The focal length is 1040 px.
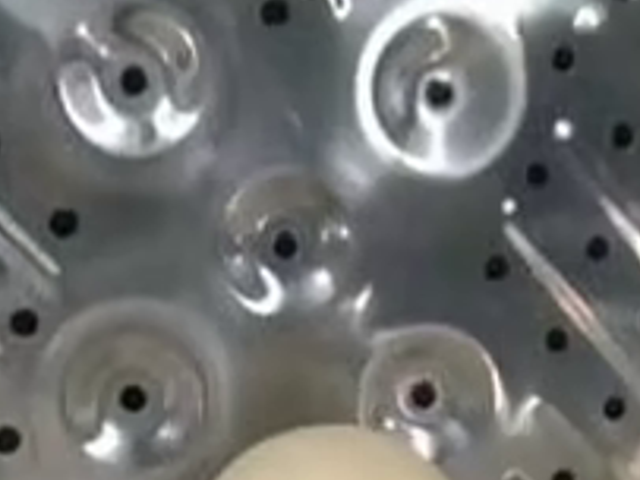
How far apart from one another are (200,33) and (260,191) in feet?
0.12

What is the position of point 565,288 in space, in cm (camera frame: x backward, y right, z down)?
(-26.3, 6.1, 1.3)

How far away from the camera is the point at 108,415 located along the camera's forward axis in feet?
0.79

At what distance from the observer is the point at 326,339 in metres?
0.25

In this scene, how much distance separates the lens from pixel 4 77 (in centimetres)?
23.4

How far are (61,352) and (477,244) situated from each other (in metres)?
0.10

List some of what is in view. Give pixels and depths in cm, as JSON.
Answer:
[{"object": "perforated tray", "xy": [272, 260], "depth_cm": 24.8}]

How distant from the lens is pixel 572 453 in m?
0.26

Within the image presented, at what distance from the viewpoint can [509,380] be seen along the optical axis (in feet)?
0.85

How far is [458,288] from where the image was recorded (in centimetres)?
25.7

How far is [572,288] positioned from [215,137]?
0.10 m

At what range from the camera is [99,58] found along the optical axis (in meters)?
0.24

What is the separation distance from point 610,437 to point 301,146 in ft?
0.35

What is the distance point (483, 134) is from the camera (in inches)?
10.14

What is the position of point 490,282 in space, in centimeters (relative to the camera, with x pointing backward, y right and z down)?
(-25.9, 4.2, 1.1)
